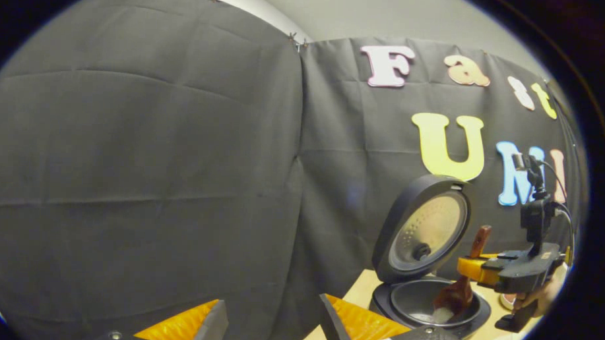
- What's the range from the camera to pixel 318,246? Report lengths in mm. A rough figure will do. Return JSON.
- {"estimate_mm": 954}
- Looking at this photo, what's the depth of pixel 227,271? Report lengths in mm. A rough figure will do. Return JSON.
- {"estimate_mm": 630}
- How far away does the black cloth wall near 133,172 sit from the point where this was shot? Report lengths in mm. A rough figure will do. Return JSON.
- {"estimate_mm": 423}
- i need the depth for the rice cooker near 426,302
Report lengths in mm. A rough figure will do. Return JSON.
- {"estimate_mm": 331}
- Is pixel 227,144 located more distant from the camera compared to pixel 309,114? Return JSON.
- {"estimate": false}
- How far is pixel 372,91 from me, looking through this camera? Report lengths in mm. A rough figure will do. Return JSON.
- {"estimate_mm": 973}
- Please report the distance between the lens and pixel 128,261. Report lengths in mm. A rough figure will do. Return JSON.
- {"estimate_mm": 365}
